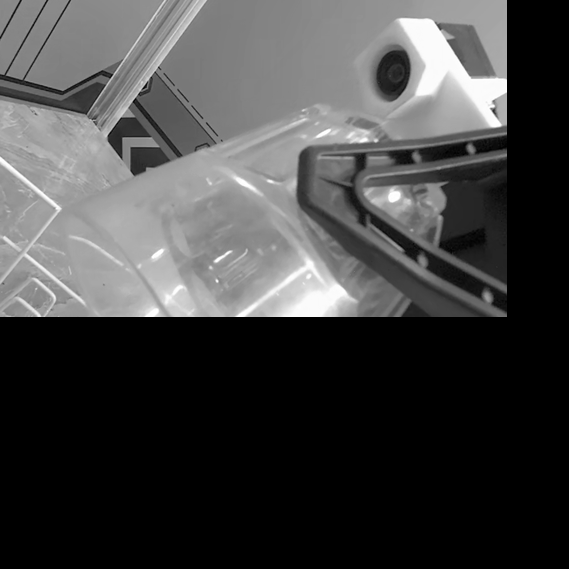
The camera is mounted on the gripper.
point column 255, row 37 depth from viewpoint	78 centimeters
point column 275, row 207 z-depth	10 centimeters
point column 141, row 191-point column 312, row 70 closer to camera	Point column 141, row 191
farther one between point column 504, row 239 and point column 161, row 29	Point column 161, row 29
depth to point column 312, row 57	74 centimeters
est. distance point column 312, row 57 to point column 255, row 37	11 centimeters
